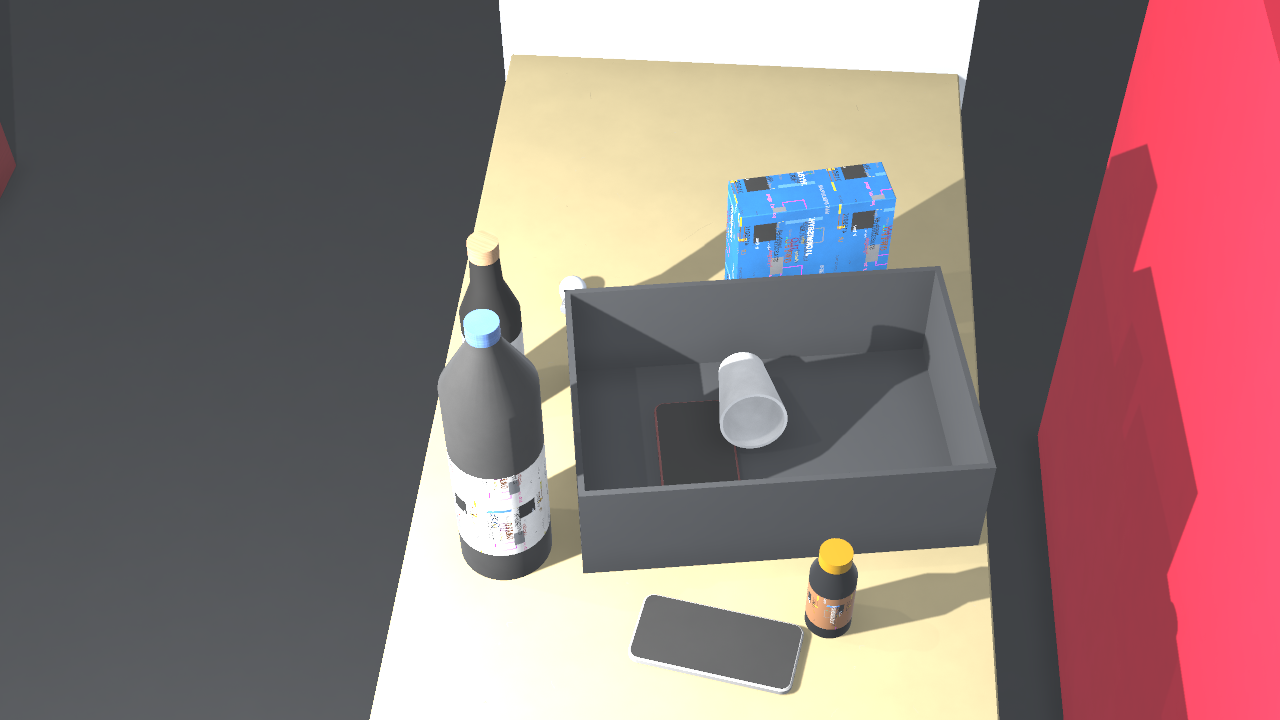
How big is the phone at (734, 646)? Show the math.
Physical span: about 15.1 cm
Edges: (636, 625), (797, 661)
Span in the image = sqrt((797 - 636)^2 + (661 - 625)^2) = 165 px
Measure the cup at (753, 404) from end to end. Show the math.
Physical span: about 9.4 cm
Edges: (753, 354), (753, 447)
Span in the image = 447 - 354 = 93 px
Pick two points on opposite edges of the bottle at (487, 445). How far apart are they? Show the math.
Physical span: about 8.5 cm
Edges: (447, 451), (543, 437)
Span in the image = sqrt((543 - 447)^2 + (451 - 437)^2) = 97 px
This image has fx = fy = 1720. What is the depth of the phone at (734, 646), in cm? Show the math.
Depth = focal length * physical span / span in the image = 1720 * 15.1 / 165 = 157.4 cm
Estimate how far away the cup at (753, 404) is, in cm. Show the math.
Depth = focal length * physical span / span in the image = 1720 * 9.4 / 93 = 173.8 cm
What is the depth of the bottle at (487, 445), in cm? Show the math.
Depth = focal length * physical span / span in the image = 1720 * 8.5 / 97 = 150.7 cm
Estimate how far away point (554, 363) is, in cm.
180.9
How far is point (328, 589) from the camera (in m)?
2.47
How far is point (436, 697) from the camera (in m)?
1.54
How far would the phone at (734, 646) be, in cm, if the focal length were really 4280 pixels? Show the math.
Depth = focal length * physical span / span in the image = 4280 * 15.1 / 165 = 391.7 cm
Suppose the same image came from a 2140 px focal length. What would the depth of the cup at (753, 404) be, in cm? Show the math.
Depth = focal length * physical span / span in the image = 2140 * 9.4 / 93 = 216.3 cm
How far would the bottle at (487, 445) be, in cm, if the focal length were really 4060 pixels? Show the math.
Depth = focal length * physical span / span in the image = 4060 * 8.5 / 97 = 355.8 cm
